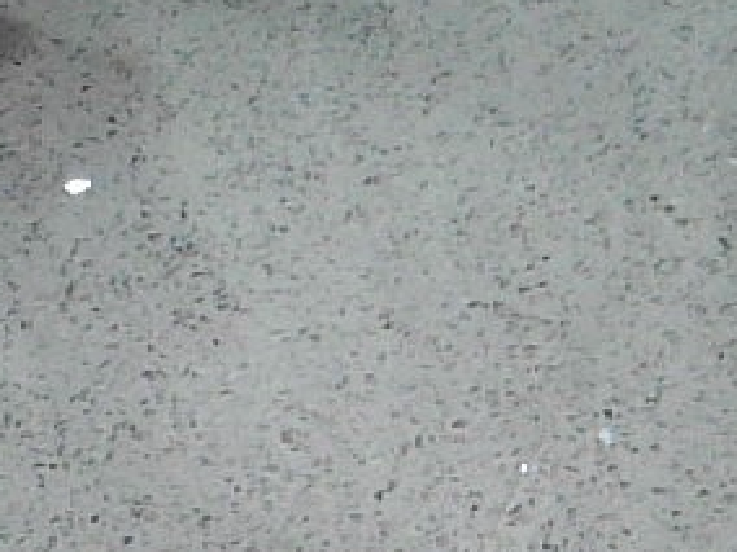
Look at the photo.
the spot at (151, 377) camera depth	32.7 cm
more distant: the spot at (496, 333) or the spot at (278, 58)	the spot at (278, 58)
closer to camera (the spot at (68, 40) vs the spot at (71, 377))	the spot at (71, 377)
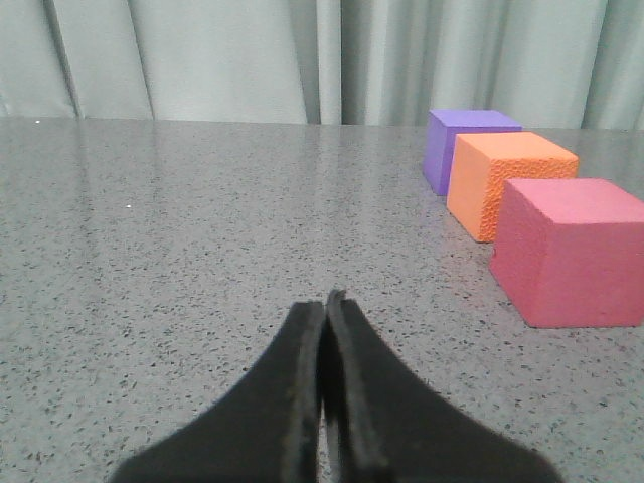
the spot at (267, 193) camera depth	41.3 cm
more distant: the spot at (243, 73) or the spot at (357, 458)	the spot at (243, 73)
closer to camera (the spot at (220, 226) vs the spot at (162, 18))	the spot at (220, 226)
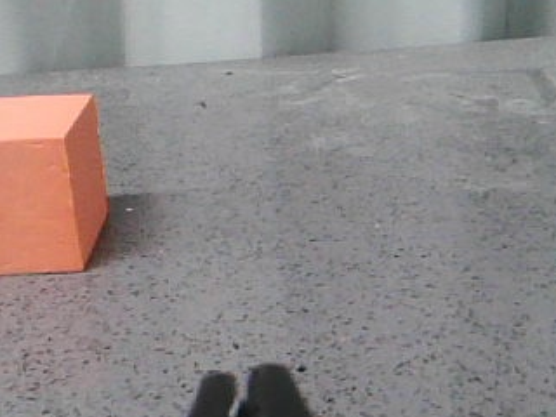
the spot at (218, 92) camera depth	58.4 cm
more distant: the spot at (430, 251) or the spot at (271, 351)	the spot at (430, 251)
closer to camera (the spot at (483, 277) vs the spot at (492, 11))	the spot at (483, 277)
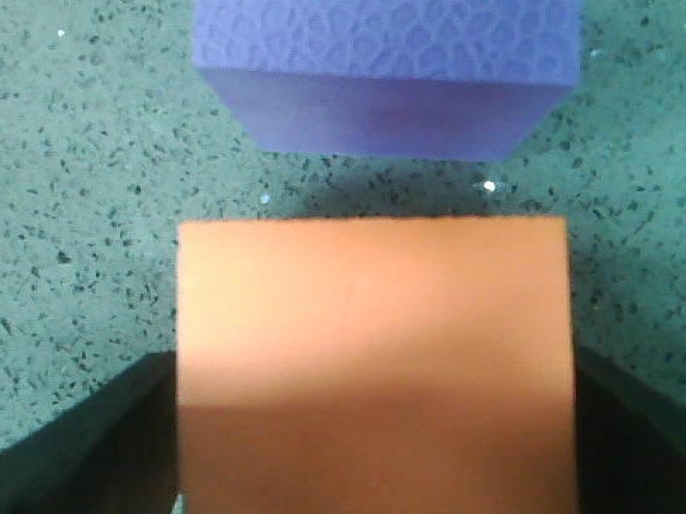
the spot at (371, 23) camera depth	9.6 cm
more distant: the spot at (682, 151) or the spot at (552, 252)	the spot at (682, 151)
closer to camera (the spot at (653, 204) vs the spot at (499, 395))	the spot at (499, 395)
